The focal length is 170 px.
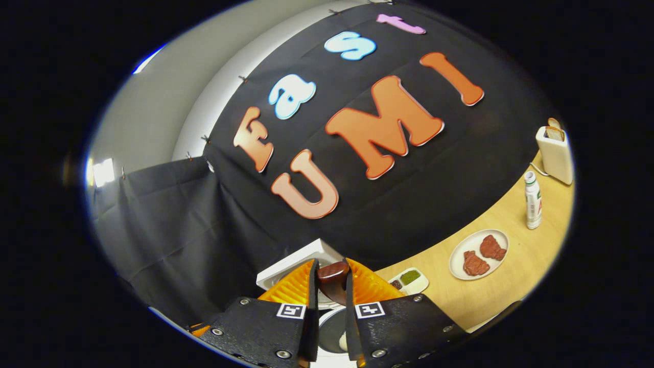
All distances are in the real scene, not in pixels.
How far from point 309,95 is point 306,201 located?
56.5 cm

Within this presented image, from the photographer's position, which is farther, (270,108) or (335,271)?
(270,108)

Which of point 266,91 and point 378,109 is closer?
point 378,109

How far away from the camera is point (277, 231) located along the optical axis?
0.935 metres

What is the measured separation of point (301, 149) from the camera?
2.321 feet

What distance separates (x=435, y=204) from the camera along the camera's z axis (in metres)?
0.584

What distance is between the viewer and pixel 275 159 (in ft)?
2.552

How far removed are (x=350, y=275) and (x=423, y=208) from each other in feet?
2.057

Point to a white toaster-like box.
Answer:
(554, 148)

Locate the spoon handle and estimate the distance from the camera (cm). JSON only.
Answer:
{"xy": [332, 278], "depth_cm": 10.8}

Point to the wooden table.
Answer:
(511, 276)

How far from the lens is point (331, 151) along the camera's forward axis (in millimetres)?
662

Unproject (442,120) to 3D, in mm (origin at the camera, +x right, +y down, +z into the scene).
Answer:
(423, -284, 466)

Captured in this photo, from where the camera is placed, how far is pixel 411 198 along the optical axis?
615 mm

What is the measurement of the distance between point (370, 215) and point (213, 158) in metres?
1.130

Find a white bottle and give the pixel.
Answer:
(532, 199)

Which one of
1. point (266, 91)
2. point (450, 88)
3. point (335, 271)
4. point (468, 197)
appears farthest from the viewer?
point (266, 91)

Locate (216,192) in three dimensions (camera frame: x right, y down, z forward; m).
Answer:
(-0.750, 0.039, 0.894)

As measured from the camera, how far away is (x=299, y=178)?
2.514 feet

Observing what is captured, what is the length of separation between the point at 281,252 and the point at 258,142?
0.733 m

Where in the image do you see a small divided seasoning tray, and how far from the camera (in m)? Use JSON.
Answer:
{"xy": [409, 280], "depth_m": 0.440}

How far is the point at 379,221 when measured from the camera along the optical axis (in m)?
0.698
